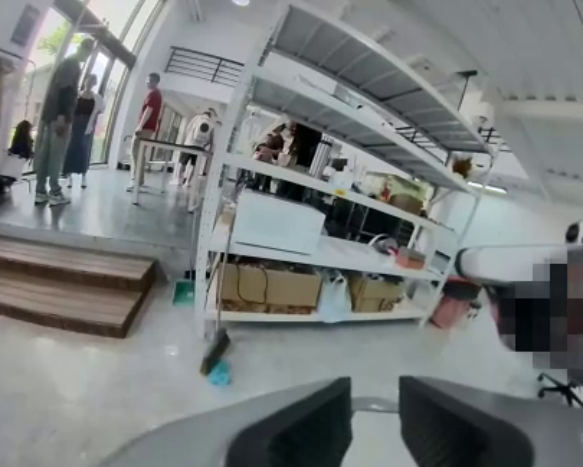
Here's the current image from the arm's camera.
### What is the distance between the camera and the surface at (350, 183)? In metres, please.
about 1.155 m

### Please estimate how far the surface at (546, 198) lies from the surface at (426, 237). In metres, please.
about 3.389 m

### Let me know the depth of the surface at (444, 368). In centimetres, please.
about 114.3 cm

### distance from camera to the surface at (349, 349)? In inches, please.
about 51.6 in

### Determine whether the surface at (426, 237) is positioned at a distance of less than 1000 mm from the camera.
no

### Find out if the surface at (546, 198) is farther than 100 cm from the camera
yes

